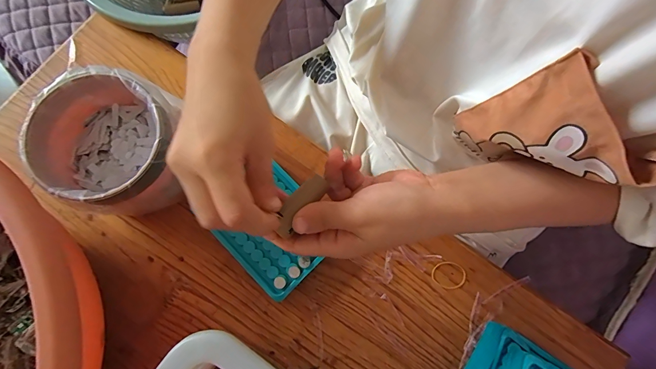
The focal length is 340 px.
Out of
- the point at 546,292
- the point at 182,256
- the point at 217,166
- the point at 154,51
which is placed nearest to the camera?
the point at 217,166

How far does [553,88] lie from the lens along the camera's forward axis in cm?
20.3

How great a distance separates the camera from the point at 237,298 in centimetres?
34.7

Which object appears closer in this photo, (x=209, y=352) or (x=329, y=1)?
(x=209, y=352)

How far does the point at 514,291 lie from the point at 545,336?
54mm

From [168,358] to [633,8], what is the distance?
32.2 cm

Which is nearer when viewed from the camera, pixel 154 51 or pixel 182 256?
pixel 182 256

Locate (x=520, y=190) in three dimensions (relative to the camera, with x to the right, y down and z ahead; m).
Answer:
(0.141, 0.004, 0.250)

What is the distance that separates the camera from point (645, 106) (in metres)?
0.185

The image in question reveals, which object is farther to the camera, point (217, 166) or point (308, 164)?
point (308, 164)

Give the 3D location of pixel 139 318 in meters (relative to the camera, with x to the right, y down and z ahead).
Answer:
(-0.187, 0.134, 0.340)

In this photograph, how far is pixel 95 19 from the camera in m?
0.400

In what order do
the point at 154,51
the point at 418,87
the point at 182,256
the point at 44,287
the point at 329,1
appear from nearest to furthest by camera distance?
the point at 44,287 < the point at 418,87 < the point at 182,256 < the point at 154,51 < the point at 329,1

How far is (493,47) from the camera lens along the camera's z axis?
9.61 inches

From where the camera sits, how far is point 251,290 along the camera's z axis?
1.147 ft

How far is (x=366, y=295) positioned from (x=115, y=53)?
39.9cm

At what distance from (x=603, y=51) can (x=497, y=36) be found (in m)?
0.069

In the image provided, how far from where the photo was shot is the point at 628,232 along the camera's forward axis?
26.9 cm

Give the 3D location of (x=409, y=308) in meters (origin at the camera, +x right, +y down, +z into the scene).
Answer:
(0.083, 0.127, 0.349)

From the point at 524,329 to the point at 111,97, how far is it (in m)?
0.475

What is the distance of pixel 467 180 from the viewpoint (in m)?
0.251

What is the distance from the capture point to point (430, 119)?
333 mm

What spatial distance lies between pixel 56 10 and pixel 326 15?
1.315 ft
